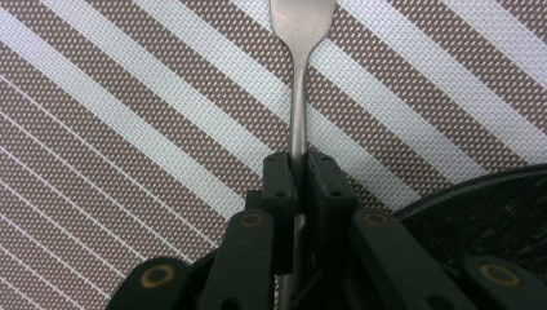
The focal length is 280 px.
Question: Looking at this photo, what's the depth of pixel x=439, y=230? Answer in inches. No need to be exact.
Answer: 3 inches

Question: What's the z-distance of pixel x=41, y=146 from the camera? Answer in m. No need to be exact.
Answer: 0.12 meters

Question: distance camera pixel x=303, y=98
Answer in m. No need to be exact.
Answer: 0.11 meters

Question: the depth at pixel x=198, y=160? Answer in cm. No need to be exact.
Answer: 12 centimeters

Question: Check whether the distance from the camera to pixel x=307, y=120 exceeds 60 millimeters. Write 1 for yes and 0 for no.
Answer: 1

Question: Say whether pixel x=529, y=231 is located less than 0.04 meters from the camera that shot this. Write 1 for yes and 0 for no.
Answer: 0

